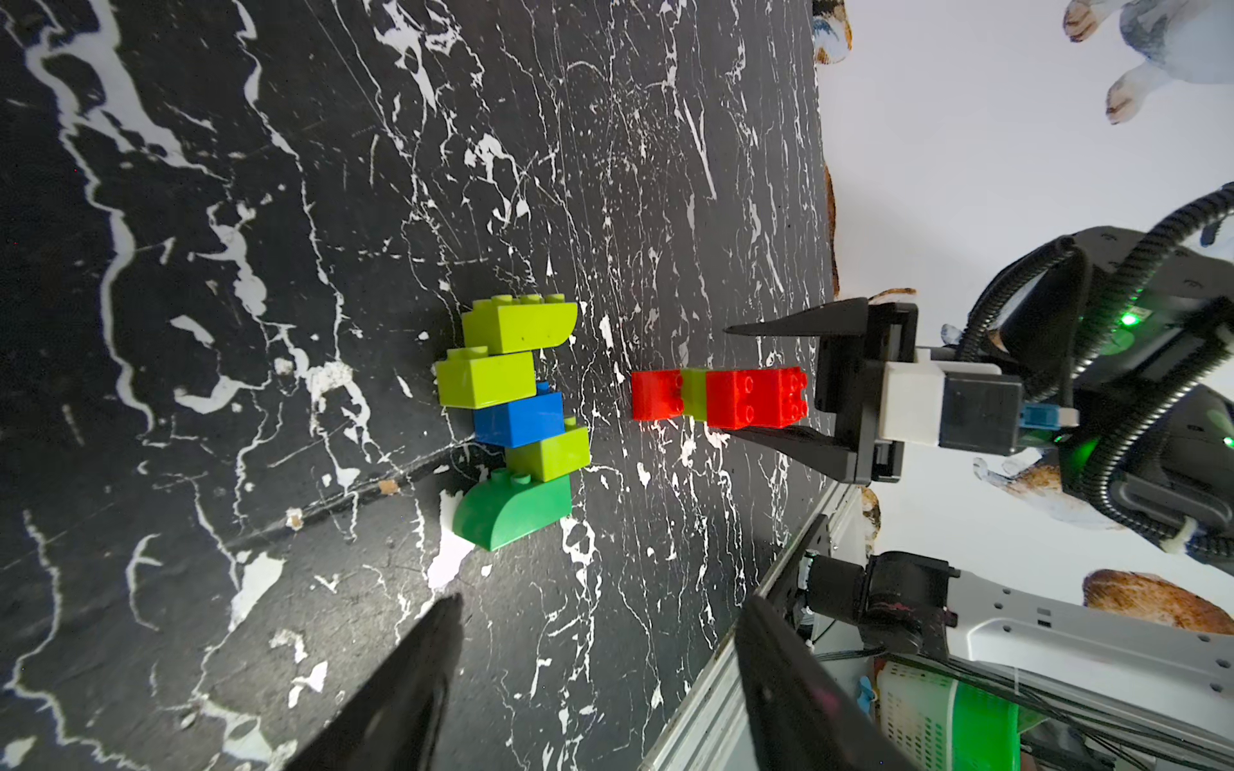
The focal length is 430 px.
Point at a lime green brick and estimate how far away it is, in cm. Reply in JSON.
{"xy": [529, 322], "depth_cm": 19.2}
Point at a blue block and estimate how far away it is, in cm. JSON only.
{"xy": [511, 424], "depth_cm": 18.5}
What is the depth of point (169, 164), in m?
0.132
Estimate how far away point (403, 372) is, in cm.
18.3
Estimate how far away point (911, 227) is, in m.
0.618
